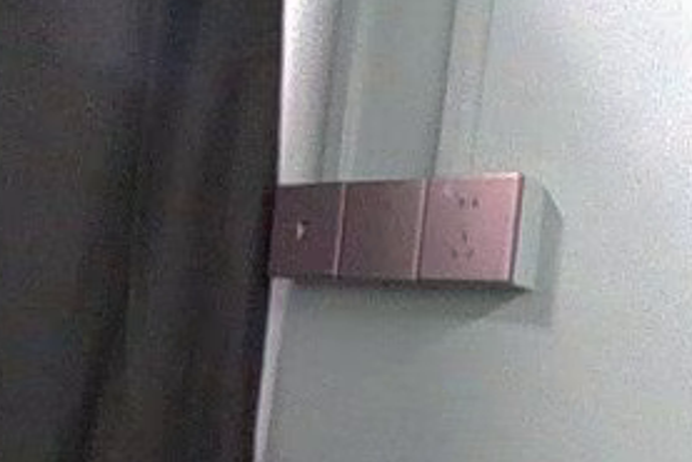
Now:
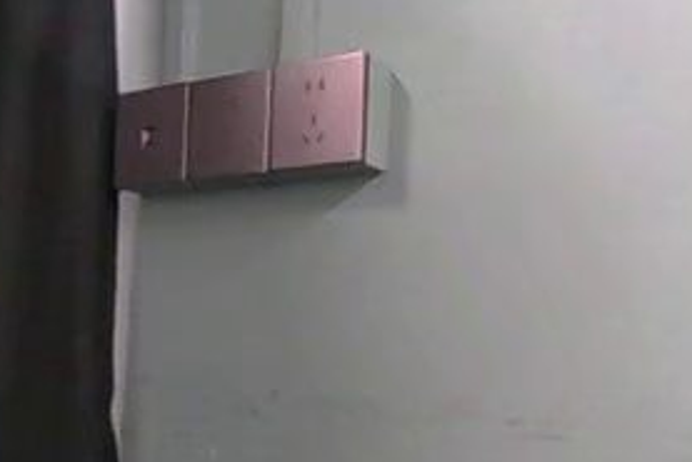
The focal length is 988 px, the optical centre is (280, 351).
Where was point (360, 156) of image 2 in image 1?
[508, 275]
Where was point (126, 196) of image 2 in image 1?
[278, 282]
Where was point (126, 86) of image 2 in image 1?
[286, 179]
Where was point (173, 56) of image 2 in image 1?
[332, 159]
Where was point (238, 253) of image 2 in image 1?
[381, 350]
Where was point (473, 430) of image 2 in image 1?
out of view
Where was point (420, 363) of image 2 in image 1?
out of view
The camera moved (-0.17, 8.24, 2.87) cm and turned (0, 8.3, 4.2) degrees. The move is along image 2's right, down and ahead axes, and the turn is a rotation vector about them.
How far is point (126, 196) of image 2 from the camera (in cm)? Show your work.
Same point in image 1: (278, 282)
Lens distortion: small
Corrected for the turn = (278, 282) rotated by (0, -8.3, -4.2) degrees = (129, 287)
Shift in y = 287 − 196 = 91 px
Pixels from centre = 287 − 351 = -64 px
Depth = (focal length × move down − pixels from centre × move ahead) / shift = (988 × 8.24 − (-64) × 2.87) / 91 = (8141.12 − (-183.68)) / 91 = 8324.8 / 91 = 91.5 cm
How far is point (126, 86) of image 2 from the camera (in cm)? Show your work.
Same point in image 1: (286, 179)
Lens distortion: small
Corrected for the turn = (286, 179) rotated by (0, -8.3, -4.2) degrees = (129, 182)
Shift in y = 182 − 86 = 96 px
Pixels from centre = 182 − 351 = -169 px
Depth = (focal length × move down − pixels from centre × move ahead) / shift = (988 × 8.24 − (-169) × 2.87) / 96 = (8141.12 − (-485.03)) / 96 = 8626.15 / 96 = 89.9 cm
